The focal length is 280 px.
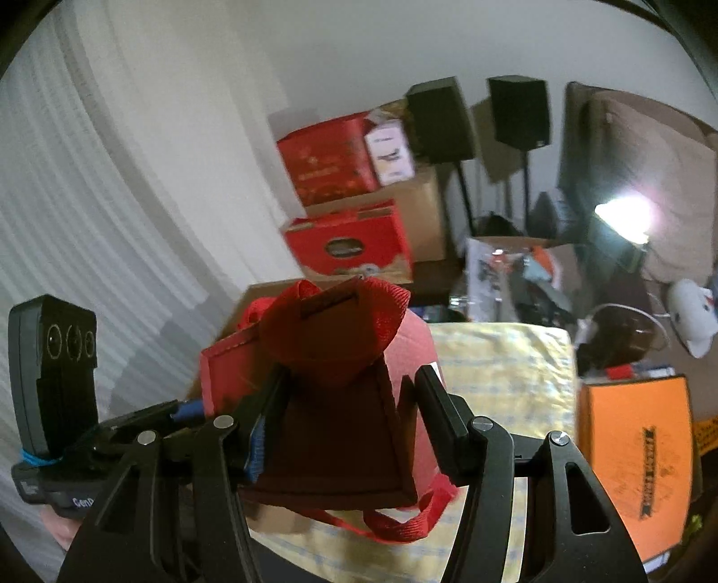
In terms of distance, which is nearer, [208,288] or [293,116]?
[208,288]

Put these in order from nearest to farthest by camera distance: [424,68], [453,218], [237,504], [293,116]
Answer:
[237,504]
[424,68]
[293,116]
[453,218]

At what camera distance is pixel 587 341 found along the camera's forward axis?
430mm

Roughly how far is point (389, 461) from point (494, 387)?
1.062ft

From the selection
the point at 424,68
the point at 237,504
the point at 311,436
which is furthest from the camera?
the point at 424,68

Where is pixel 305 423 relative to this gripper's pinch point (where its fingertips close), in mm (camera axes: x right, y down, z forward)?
(-21, 17, -21)

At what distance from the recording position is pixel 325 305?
122mm

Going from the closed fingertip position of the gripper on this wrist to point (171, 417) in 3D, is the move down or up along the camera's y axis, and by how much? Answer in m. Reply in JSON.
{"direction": "down", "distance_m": 0.047}

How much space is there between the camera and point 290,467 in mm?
103

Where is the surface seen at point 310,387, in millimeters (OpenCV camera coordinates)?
(-18, 38, 113)

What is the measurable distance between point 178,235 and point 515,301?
767 mm

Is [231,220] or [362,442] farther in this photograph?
[231,220]

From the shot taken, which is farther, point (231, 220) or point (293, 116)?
point (293, 116)

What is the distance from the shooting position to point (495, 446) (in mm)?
65

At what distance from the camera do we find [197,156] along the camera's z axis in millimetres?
439

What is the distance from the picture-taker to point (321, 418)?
0.349 ft

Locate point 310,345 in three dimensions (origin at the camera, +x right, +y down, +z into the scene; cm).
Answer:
(-1.8, 2.0, 11.6)

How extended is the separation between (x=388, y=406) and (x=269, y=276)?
60.3 centimetres

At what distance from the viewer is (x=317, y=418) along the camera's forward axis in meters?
0.107

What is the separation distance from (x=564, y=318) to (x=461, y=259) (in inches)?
14.39

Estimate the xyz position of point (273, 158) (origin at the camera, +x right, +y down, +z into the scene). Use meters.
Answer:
(-0.215, -0.385, 0.672)

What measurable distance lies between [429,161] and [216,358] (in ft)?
2.490

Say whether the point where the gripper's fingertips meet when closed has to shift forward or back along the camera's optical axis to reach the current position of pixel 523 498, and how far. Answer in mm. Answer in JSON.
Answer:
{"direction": "forward", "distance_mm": 92}

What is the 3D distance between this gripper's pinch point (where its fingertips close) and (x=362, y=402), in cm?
2.7

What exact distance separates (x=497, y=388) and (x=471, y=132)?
654 millimetres

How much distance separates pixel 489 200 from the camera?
3.200ft

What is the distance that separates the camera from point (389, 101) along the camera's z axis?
76.5cm
